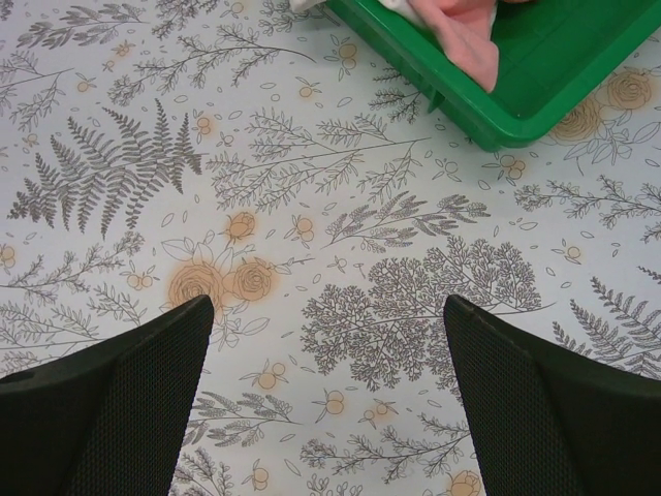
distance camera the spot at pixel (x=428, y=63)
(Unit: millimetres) 215
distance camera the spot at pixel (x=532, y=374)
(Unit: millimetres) 83
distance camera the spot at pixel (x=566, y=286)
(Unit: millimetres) 253
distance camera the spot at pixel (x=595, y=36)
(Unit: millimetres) 271
